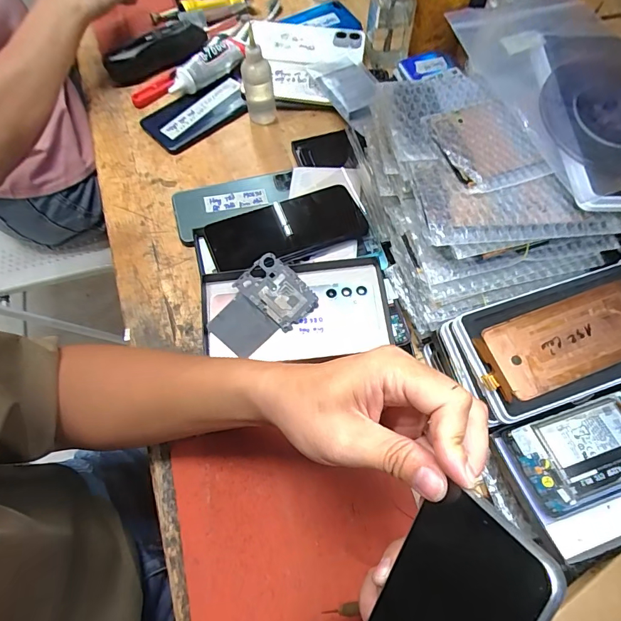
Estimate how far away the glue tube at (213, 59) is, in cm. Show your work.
Edges: (168, 93), (248, 24)
Real size ≈ 14.2 cm
Apparent size = sqrt((248 - 168)^2 + (93 - 24)^2) = 106 px
Focal length ≈ 410 px
Depth = focal length * real size / apparent size = 410 * 14.2 / 106 = 54.9 cm
